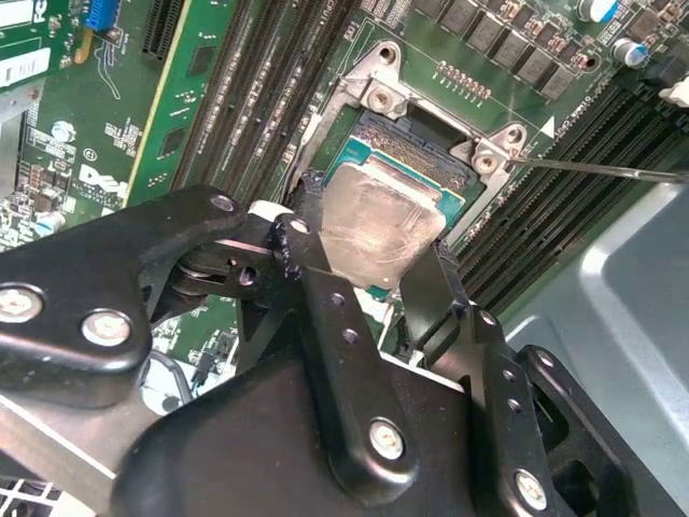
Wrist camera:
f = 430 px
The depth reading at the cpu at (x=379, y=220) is 5.6 inches.
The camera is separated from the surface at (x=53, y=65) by 4.9 inches.
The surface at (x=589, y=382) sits 6.4 inches from the camera.
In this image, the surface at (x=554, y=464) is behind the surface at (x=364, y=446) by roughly 1.5 inches.
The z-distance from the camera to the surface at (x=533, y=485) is 2.7 inches.
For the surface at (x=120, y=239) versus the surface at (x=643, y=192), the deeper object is the surface at (x=643, y=192).
